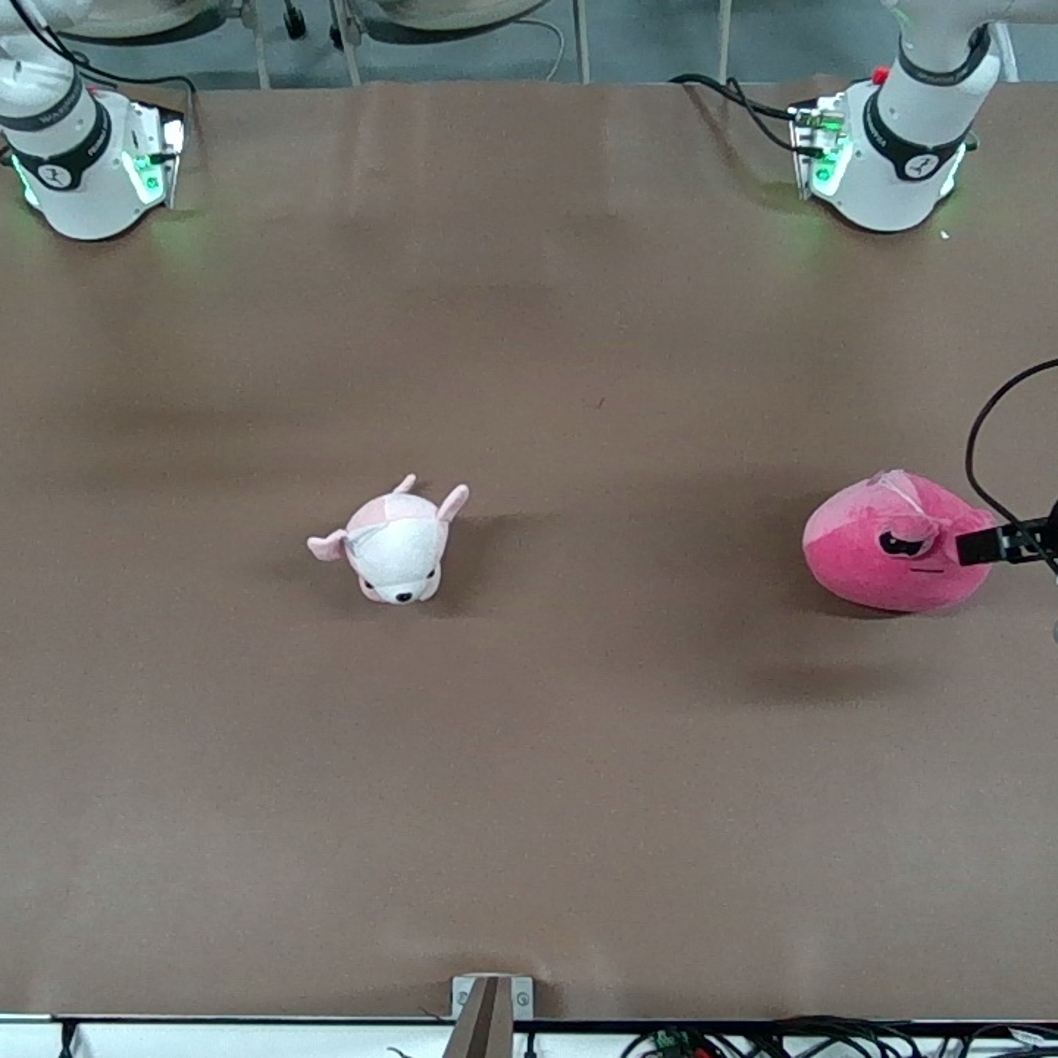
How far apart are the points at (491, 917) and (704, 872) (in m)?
0.23
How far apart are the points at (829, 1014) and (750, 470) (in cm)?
58.5
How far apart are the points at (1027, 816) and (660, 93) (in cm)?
102.9
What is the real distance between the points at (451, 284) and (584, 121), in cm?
31.8
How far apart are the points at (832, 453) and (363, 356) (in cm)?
58.8
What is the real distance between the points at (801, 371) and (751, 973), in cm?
69.4
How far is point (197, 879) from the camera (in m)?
1.01
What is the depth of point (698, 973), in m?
0.96
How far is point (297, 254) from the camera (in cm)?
128.4
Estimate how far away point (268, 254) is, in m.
1.28
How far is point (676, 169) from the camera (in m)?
1.32
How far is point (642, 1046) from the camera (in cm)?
95.5
